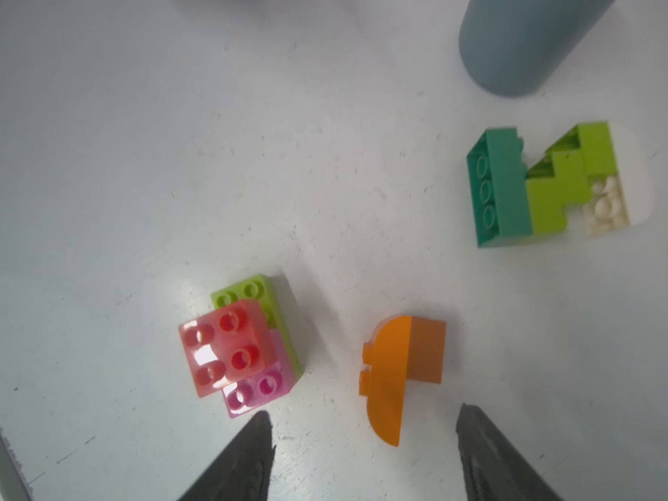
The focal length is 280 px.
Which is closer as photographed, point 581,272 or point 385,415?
point 385,415

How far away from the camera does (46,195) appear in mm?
202

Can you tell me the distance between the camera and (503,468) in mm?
62

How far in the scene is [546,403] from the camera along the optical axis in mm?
167

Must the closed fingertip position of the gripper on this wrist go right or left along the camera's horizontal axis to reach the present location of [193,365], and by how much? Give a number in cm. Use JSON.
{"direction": "left", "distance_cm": 7.2}

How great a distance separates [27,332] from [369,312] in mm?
219

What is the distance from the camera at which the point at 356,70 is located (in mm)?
213

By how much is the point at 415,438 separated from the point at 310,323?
92 millimetres

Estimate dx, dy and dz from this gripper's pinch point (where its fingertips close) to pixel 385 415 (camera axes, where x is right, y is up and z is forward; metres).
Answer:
(0.018, -0.027, 0.052)

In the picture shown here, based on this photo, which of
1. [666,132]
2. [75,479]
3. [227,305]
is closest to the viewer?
[227,305]

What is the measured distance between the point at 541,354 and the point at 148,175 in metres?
0.29

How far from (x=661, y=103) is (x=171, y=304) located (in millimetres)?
378

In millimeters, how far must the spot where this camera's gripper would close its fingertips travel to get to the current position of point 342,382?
85

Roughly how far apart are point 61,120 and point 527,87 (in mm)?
329

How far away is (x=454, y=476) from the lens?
0.531 ft

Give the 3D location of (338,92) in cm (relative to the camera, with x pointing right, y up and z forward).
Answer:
(0.5, 10.8, 21.0)

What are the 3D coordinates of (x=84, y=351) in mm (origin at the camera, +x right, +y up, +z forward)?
(-157, -60, 183)

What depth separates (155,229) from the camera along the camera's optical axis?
0.20 metres

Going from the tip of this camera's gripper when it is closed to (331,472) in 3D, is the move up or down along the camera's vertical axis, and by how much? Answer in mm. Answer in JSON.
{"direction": "down", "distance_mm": 71}

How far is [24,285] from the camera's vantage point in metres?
0.19

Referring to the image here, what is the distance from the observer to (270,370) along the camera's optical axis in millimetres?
140

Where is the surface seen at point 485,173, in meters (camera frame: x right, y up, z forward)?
(0.095, 0.045, 0.173)

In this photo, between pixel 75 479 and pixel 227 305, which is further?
pixel 75 479

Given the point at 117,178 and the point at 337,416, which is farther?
the point at 117,178

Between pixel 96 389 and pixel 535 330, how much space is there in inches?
11.06

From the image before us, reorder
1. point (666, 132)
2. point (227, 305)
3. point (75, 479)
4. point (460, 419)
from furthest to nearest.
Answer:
point (666, 132) → point (75, 479) → point (227, 305) → point (460, 419)

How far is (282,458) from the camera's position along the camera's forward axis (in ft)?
0.55
